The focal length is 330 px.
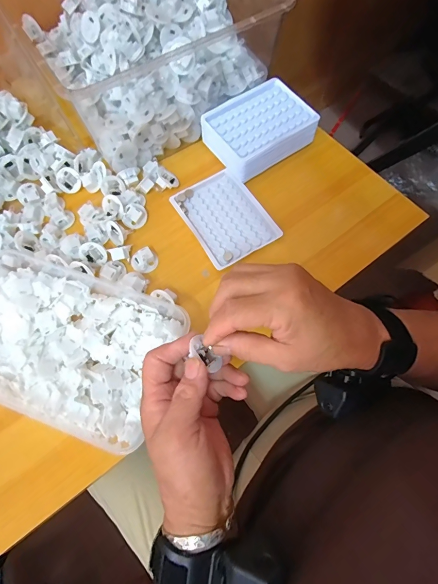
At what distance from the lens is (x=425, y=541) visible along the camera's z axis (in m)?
0.18

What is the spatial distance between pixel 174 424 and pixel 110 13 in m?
0.51

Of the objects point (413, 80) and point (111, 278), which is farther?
point (413, 80)

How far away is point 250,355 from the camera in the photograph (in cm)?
24.8

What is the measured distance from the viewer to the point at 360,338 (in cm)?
23.8

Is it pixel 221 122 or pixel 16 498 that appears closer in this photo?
pixel 16 498

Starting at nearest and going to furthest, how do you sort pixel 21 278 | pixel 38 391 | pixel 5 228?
pixel 38 391 < pixel 21 278 < pixel 5 228

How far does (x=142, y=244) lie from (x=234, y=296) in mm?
219

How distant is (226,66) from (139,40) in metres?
0.11

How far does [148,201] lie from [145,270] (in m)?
0.11

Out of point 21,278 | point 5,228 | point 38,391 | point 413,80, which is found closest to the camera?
point 38,391

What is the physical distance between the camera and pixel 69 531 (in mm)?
735

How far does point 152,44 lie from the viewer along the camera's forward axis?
1.401 ft

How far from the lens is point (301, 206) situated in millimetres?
424

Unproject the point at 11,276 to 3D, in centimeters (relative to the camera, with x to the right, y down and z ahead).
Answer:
(-23.3, -1.7, 36.8)

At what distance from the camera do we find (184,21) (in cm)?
43.4

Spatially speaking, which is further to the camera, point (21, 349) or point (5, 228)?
point (5, 228)

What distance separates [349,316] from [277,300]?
62mm

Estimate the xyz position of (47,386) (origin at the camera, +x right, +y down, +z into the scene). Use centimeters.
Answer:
(-17.0, 9.4, 32.4)

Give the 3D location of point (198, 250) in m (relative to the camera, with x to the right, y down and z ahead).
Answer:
(-0.025, -0.051, 0.404)

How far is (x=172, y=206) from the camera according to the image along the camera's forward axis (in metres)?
0.43

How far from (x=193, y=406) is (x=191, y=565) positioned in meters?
0.10

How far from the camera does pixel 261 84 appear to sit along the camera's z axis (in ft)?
1.51
